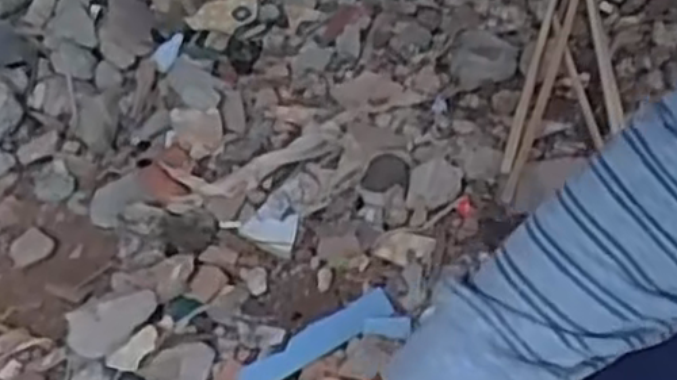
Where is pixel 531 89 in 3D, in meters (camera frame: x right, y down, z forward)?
(0.291, -0.151, 1.405)

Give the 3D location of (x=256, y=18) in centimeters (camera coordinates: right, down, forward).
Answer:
(-13.6, -29.0, 160.6)

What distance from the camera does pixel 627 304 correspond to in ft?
1.386

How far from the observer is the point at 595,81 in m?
1.397

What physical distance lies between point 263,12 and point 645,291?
1275mm

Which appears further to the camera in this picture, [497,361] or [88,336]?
[88,336]

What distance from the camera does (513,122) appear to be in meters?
1.370

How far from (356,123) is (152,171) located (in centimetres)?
29.5

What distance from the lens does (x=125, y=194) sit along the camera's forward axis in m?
1.352

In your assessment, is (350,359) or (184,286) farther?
(184,286)

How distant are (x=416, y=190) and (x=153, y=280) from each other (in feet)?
1.172

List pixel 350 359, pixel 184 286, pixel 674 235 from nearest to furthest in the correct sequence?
pixel 674 235, pixel 350 359, pixel 184 286

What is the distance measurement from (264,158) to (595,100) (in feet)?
1.618

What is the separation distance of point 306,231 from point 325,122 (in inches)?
7.26

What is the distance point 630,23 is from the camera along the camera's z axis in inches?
57.28

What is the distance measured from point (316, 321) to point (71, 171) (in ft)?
1.675

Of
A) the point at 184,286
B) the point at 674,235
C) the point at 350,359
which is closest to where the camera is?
the point at 674,235

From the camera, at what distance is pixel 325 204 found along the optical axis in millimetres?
1309

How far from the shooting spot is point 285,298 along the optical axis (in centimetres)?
124.2

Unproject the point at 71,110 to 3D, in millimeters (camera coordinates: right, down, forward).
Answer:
(-426, -130, 1574)

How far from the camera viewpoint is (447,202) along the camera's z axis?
1267mm

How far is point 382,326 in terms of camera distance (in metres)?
1.149
